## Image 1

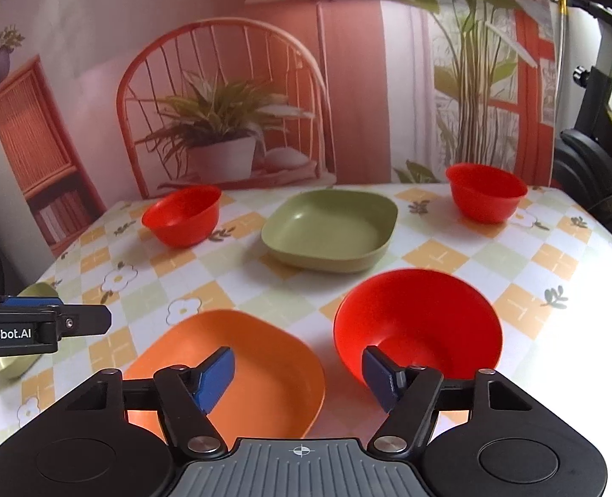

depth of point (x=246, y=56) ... 48.1 cm.
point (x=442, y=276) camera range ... 23.2 cm.
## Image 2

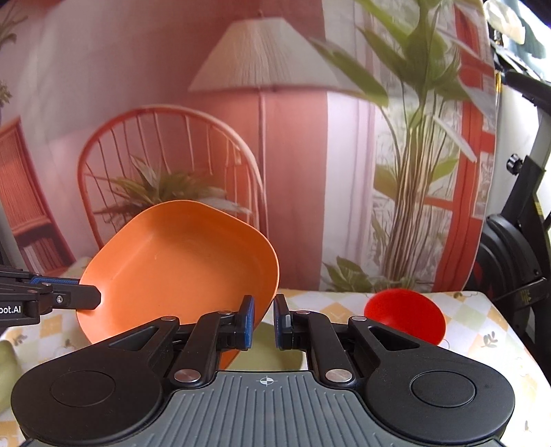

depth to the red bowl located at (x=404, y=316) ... 32.7 cm.
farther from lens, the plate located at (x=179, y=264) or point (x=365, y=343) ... The plate located at (x=179, y=264).
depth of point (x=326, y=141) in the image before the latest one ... 59.9 cm.
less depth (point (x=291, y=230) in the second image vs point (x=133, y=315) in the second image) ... Point (x=133, y=315) in the second image.
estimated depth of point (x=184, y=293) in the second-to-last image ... 33.3 cm.
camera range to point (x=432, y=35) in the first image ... 45.3 cm.
